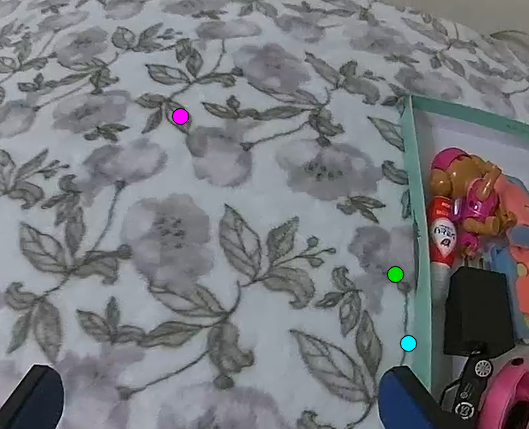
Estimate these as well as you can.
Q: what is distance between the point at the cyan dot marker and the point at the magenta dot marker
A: About 24.4 cm
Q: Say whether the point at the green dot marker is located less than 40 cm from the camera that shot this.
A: Yes
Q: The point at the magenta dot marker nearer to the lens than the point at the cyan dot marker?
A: No
